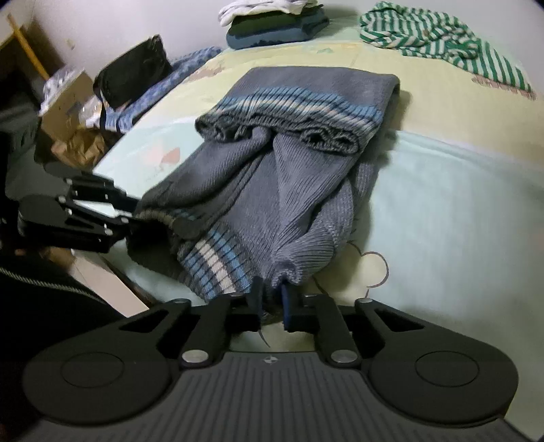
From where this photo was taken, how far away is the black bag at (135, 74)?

I'd estimate 0.628 m.

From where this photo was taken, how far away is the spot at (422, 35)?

I'd estimate 0.322 m.

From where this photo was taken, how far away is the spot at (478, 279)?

I'd estimate 0.131 m.

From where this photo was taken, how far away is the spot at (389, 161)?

I'd estimate 0.212 m.

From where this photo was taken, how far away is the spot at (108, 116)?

I'd estimate 0.678 m.

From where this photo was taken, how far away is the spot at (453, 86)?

I'd estimate 0.249 m.

